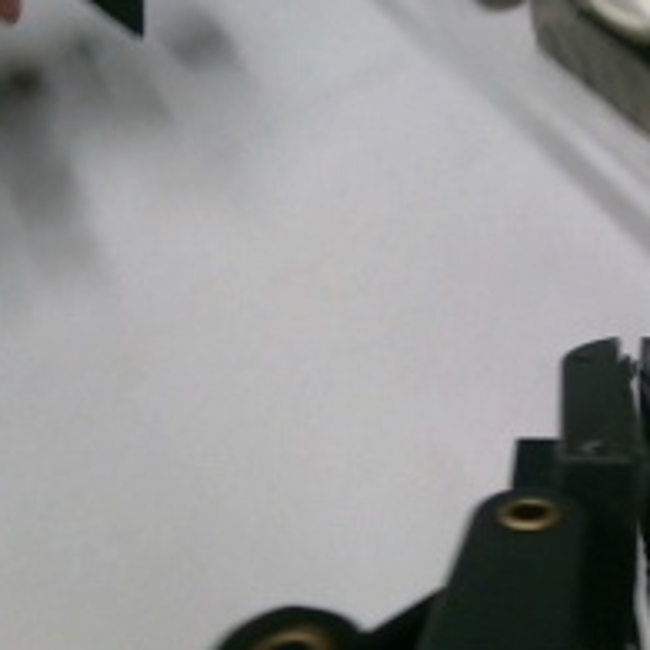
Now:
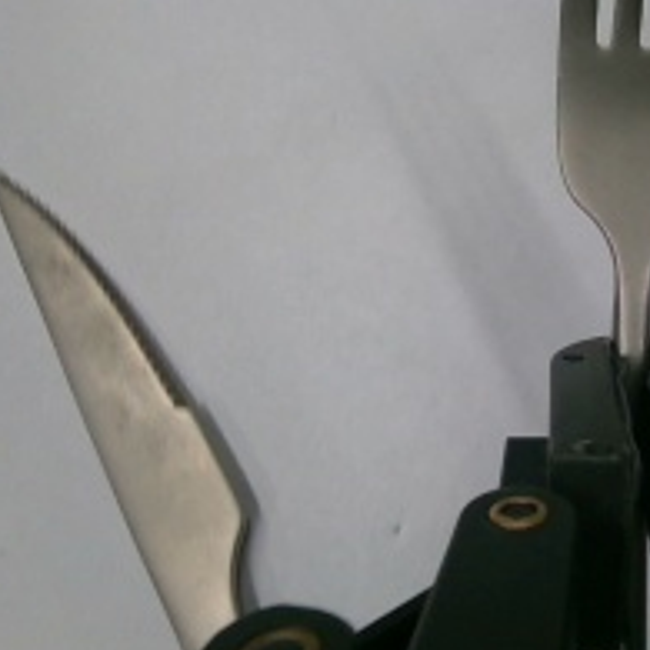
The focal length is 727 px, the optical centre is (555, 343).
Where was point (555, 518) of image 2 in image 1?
on the gripper
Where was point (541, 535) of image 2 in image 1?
on the gripper
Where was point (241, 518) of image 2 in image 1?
out of view
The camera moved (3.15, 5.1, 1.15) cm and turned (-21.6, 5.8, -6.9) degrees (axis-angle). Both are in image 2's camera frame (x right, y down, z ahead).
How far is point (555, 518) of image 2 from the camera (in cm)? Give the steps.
Match in image 1: it moves with the camera, so can't triangulate
Depth by eye ≈ 6.8 cm
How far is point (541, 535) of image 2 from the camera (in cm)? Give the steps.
Match in image 1: it moves with the camera, so can't triangulate
Depth by eye ≈ 6.6 cm
